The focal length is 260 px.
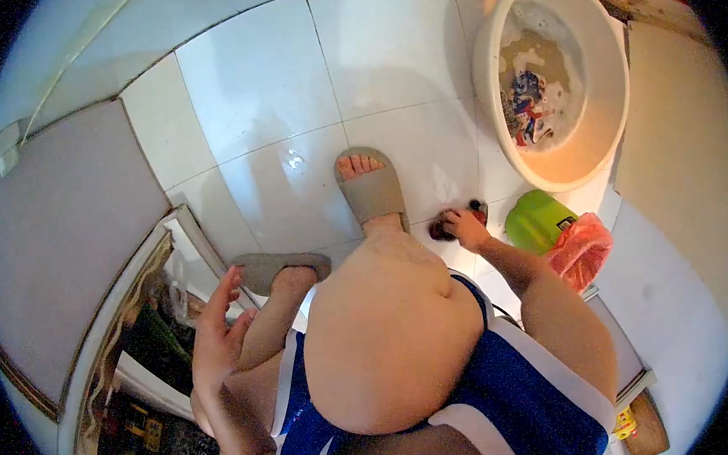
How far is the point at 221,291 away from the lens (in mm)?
296

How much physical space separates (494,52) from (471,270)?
0.69m

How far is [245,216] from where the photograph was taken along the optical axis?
1.952 ft

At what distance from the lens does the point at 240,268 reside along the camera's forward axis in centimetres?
63.4

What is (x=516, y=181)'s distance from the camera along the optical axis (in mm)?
643

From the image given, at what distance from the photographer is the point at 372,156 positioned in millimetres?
522

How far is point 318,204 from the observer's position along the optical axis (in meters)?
0.60

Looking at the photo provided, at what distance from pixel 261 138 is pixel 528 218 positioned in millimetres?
723

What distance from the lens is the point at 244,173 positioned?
1.773ft

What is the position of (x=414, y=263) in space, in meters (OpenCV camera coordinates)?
(0.045, 0.033, 0.226)

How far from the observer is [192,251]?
1.716ft

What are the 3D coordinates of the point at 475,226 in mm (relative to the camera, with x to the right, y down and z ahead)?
(265, -1, 572)

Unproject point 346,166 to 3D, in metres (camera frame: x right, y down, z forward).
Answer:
(-0.037, -0.127, 0.523)

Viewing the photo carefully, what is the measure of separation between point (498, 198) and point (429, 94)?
35.5 cm

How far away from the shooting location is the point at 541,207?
2.005 feet
